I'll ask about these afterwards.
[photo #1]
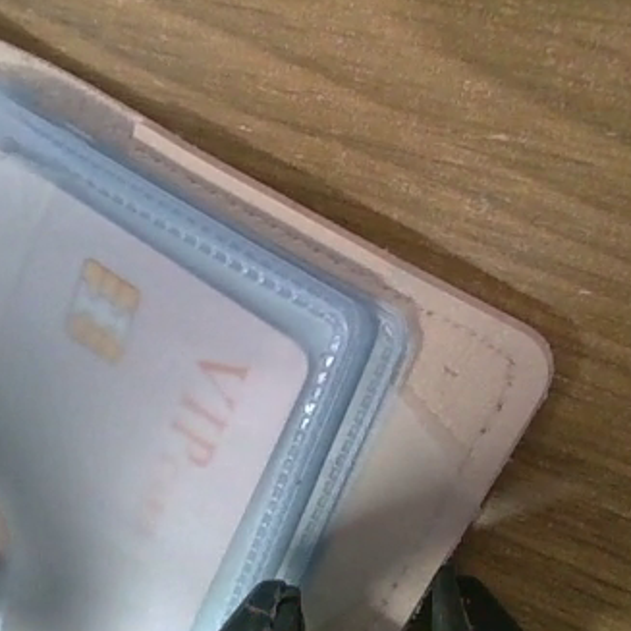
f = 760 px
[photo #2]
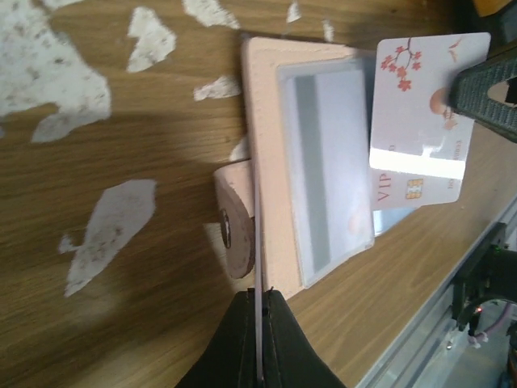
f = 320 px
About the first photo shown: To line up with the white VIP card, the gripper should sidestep left.
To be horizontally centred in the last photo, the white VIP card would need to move left.
